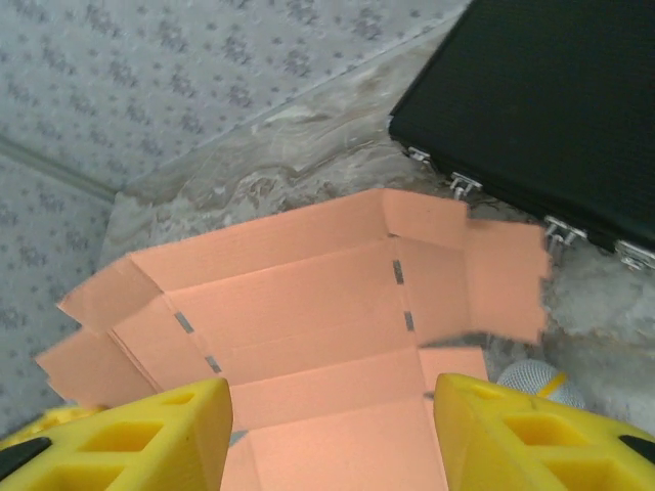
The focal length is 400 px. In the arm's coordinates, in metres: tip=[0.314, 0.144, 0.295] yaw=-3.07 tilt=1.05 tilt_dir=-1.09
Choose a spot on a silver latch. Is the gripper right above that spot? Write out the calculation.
Silver latch: at (463, 184)
Going straight down, the gripper lands at: (547, 431)
Error right in the picture ≈ -0.015 m
Error up in the picture ≈ 0.207 m
Picture right, in the arm's axes = (cos(yaw), sin(yaw)) = (cos(-3.07), sin(-3.07)) = (-0.997, -0.072)
Picture up, in the arm's axes = (-sin(yaw), cos(yaw)) = (0.072, -0.997)
Move = error right × picture right + error up × picture up = -0.015 × (-0.997, -0.072) + 0.207 × (0.072, -0.997) = (0.030, -0.205) m
Goal = tip + move = (0.314, 0.144) + (0.030, -0.205) = (0.344, -0.061) m
Distance to move = √(0.030² + (-0.205)²) = 0.207 m
Lined up (within 0.02 m)? 0.207 ≥ 0.02, so no
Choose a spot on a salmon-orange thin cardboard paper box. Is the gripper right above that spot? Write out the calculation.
Salmon-orange thin cardboard paper box: at (310, 306)
Going straight down, the gripper lands at: (547, 431)
Error right in the picture ≈ -0.098 m
Error up in the picture ≈ 0.074 m
Picture right, in the arm's axes = (cos(yaw), sin(yaw)) = (cos(-3.07), sin(-3.07)) = (-0.997, -0.072)
Picture up, in the arm's axes = (-sin(yaw), cos(yaw)) = (0.072, -0.997)
Move = error right × picture right + error up × picture up = -0.098 × (-0.997, -0.072) + 0.074 × (0.072, -0.997) = (0.103, -0.067) m
Goal = tip + move = (0.314, 0.144) + (0.103, -0.067) = (0.417, 0.077) m
Distance to move = √(0.103² + (-0.067)²) = 0.123 m
Lined up (within 0.02 m)? 0.123 ≥ 0.02, so no
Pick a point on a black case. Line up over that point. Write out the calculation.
Black case: at (530, 102)
Going straight down, the gripper lands at: (547, 431)
Error right in the picture ≈ 0.057 m (measured in the arm's xy plane; from this camera angle, the point appears left of the landing spot)
Error up in the picture ≈ 0.237 m
Picture right, in the arm's axes = (cos(yaw), sin(yaw)) = (cos(-3.07), sin(-3.07)) = (-0.997, -0.072)
Picture up, in the arm's axes = (-sin(yaw), cos(yaw)) = (0.072, -0.997)
Move = error right × picture right + error up × picture up = 0.057 × (-0.997, -0.072) + 0.237 × (0.072, -0.997) = (-0.040, -0.240) m
Goal = tip + move = (0.314, 0.144) + (-0.040, -0.240) = (0.274, -0.096) m
Distance to move = √((-0.040)² + (-0.240)²) = 0.243 m
Lined up before the move (within 0.02 m)? 0.243 ≥ 0.02, so no
